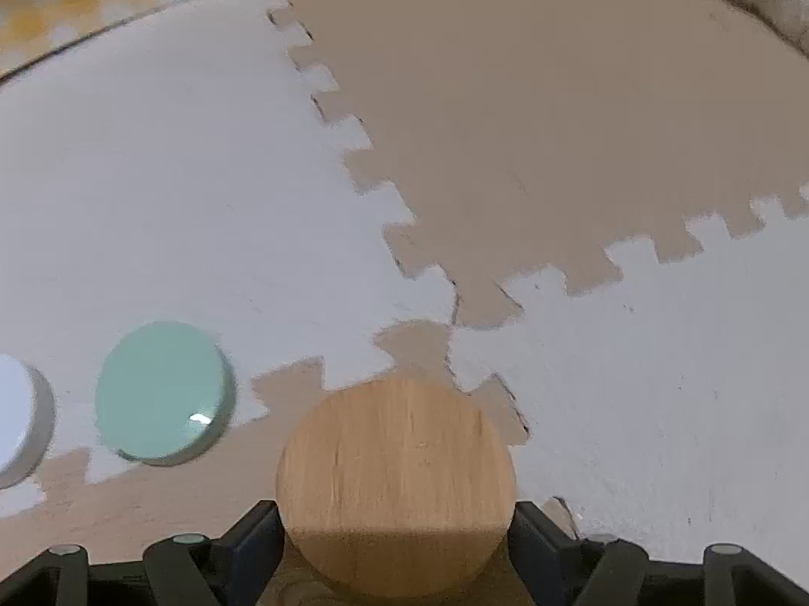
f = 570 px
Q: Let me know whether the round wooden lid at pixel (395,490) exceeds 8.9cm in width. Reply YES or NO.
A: NO
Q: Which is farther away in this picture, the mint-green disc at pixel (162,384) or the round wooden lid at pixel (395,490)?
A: Between the mint-green disc at pixel (162,384) and the round wooden lid at pixel (395,490), the one lying at greater depth is the mint-green disc.
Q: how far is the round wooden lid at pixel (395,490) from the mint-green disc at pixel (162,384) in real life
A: The distance from the mint-green disc at pixel (162,384) to the round wooden lid at pixel (395,490) is 9.6cm.
